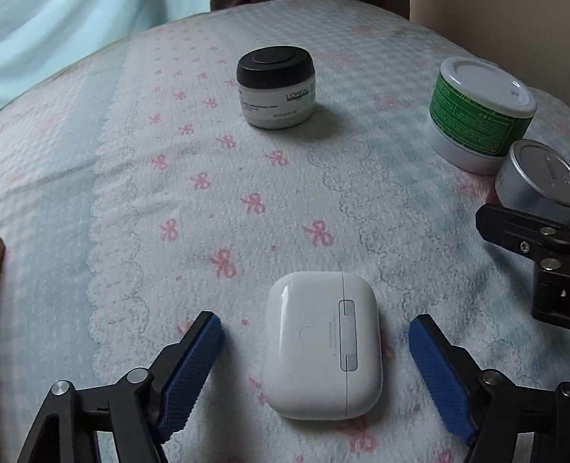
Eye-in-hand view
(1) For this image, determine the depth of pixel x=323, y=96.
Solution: About 0.206 meters
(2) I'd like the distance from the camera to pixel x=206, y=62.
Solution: About 0.273 meters
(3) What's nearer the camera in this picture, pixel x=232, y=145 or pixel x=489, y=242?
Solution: Pixel x=489, y=242
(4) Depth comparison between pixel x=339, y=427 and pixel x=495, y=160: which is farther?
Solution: Pixel x=495, y=160
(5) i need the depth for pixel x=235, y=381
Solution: About 0.096 meters
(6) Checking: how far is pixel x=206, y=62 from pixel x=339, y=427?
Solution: About 0.327 meters
